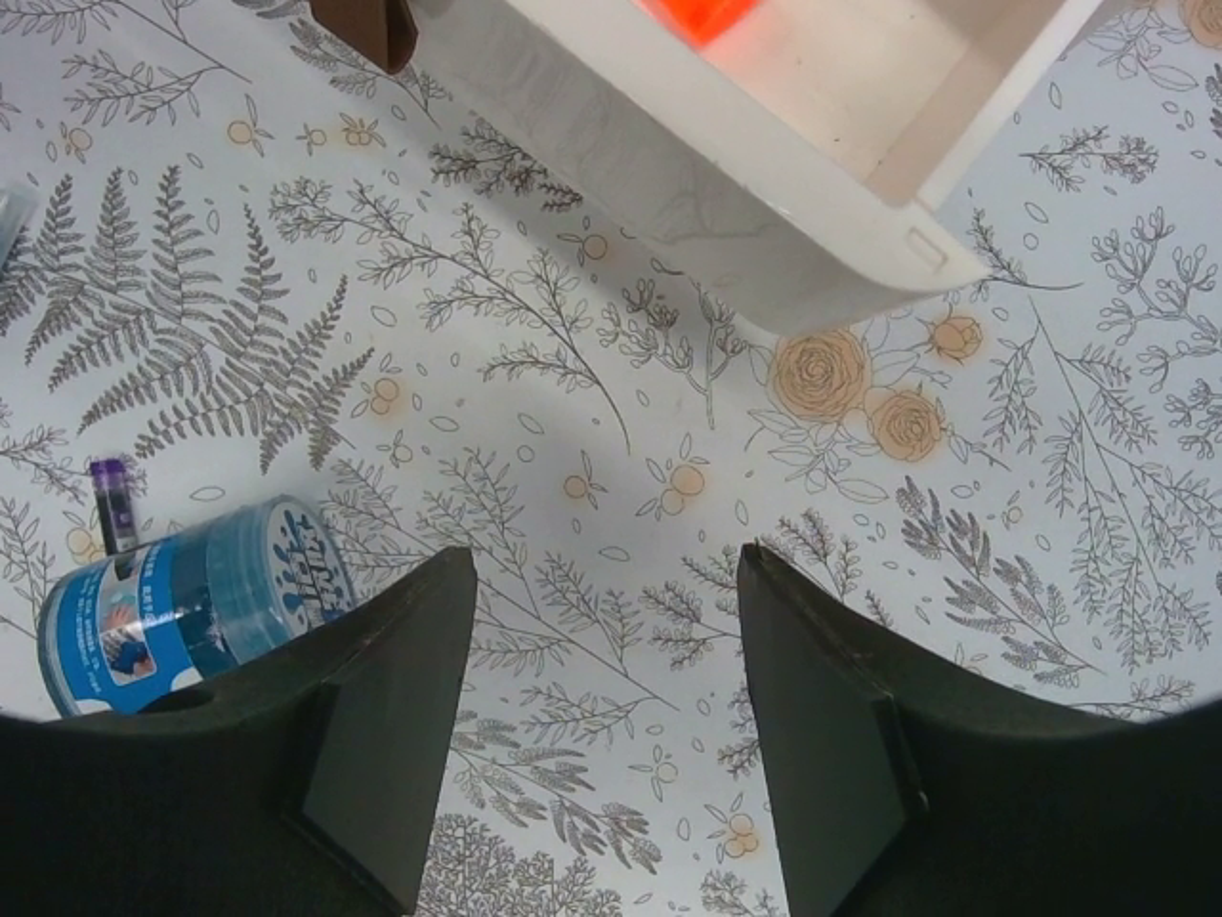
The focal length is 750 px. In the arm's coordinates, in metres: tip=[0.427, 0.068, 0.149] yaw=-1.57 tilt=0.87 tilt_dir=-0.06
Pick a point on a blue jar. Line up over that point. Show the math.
Blue jar: pixel (155, 619)
Spot straight below the gripper: (582, 515)
Error right in the picture: about -0.124 m
Error up in the picture: about -0.026 m
Picture right, in the arm's axes = (cos(yaw), sin(yaw)) = (cos(-1.57), sin(-1.57)) = (0.001, -1.000)
Picture up, in the arm's axes = (-sin(yaw), cos(yaw)) = (1.000, 0.001)
Move = error right * picture right + error up * picture up = -0.124 * (0.001, -1.000) + (-0.026) * (1.000, 0.001) = (-0.026, 0.124) m
New position = tip + move = (0.427, 0.068) + (-0.026, 0.124) = (0.401, 0.192) m
Distance to move = sqrt((-0.026)^2 + 0.124^2) = 0.127 m
Lined up to begin with (within 0.02 m)? 0.127 >= 0.02, so no
